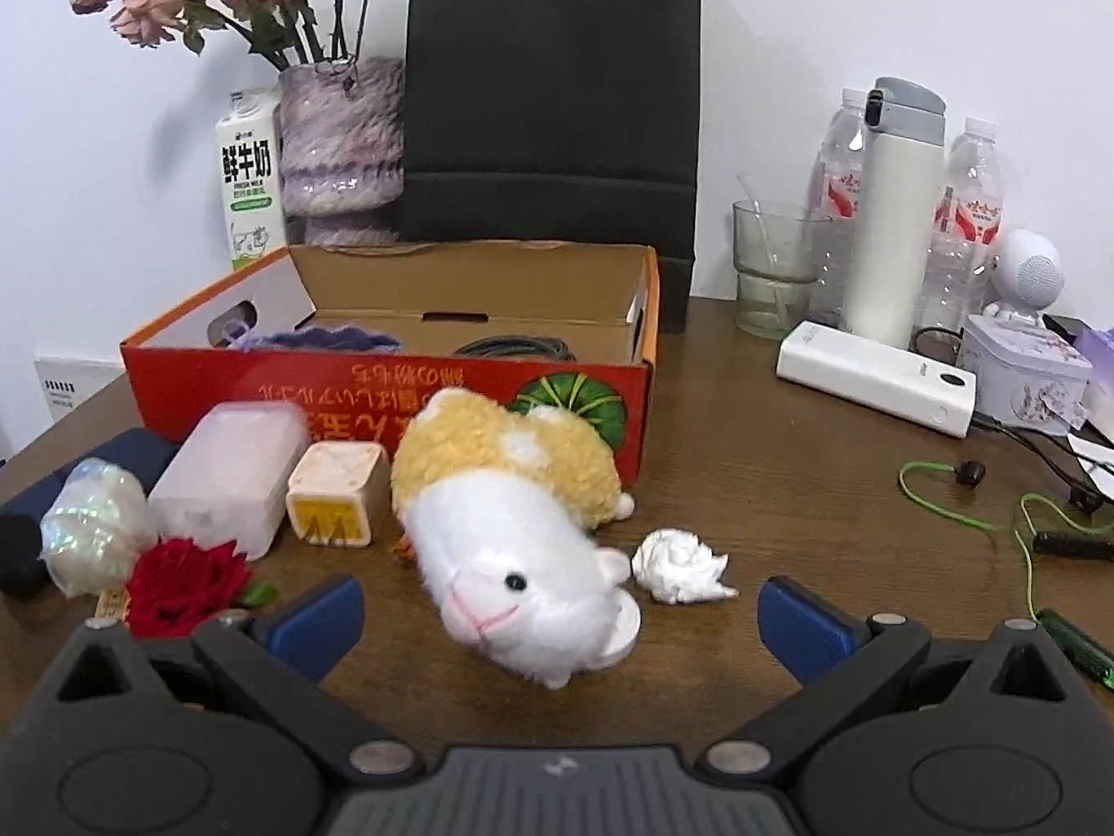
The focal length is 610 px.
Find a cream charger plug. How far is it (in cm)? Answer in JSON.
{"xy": [338, 491], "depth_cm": 25.3}
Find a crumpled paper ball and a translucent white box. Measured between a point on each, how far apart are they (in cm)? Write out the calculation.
Crumpled paper ball: at (681, 566), depth ≈ 23.6 cm
Translucent white box: at (232, 479), depth ≈ 25.0 cm
Gap in the image plane ≈ 20.2 cm
Depth gap = 25.0 - 23.6 = 1.4 cm
Straight-line distance = √(gap in the image plane² + depth gap²) = √(20.2² + 1.4²) = 20.2 cm
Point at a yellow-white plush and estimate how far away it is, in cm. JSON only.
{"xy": [513, 541], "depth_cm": 18.8}
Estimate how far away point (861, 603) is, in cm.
23.6
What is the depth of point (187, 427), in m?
0.325
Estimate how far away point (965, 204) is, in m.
0.437
